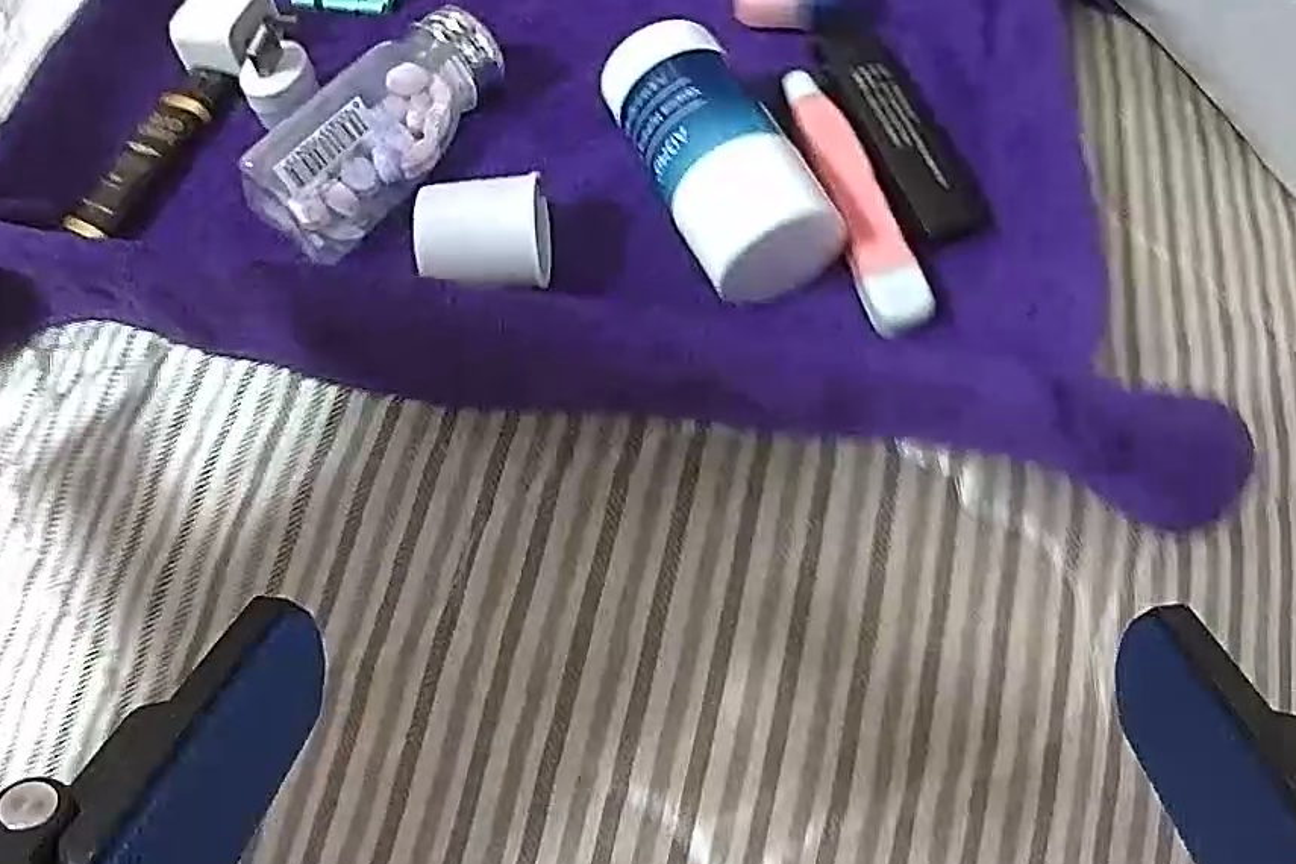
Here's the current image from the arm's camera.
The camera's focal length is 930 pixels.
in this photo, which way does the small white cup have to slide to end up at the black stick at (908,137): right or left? right
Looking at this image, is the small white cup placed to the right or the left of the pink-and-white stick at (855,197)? left
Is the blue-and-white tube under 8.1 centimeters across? yes
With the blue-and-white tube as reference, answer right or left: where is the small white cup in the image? left
